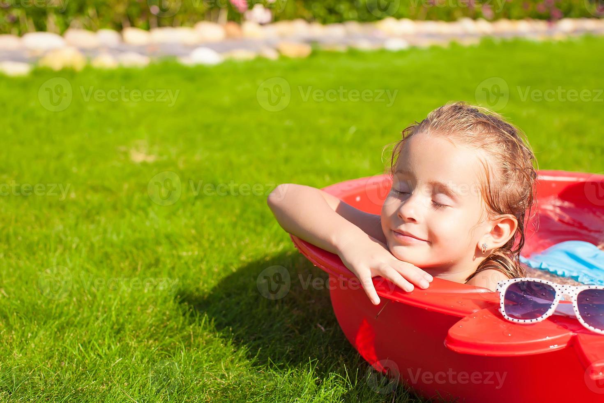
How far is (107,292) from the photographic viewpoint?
226cm

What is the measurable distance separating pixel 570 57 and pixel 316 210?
320 inches

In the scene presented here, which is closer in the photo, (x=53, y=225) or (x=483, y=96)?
(x=53, y=225)

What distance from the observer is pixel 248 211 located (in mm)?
2977

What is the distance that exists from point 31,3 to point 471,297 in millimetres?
6550

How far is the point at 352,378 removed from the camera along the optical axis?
6.03 ft

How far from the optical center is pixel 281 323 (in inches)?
85.7

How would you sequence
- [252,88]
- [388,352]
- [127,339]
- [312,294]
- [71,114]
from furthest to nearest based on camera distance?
[252,88] > [71,114] > [312,294] > [127,339] > [388,352]

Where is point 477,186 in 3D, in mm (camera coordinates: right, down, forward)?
(489, -43, 1616)

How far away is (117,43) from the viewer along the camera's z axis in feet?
22.2

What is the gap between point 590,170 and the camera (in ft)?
12.0

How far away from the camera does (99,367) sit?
6.07ft

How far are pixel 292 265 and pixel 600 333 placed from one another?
4.93ft

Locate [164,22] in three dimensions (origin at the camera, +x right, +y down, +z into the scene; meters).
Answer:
(-1.77, -2.29, 7.46)

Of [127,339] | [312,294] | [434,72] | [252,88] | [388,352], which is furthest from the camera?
[434,72]

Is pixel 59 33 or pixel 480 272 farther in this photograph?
pixel 59 33

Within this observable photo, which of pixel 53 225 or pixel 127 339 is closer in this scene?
pixel 127 339

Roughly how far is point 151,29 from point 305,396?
256 inches

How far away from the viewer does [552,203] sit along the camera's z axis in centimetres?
254

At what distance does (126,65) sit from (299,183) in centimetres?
322

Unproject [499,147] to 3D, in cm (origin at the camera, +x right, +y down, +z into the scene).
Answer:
(56, -15, 165)

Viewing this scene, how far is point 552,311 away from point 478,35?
10.6m

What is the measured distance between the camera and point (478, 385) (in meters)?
1.51
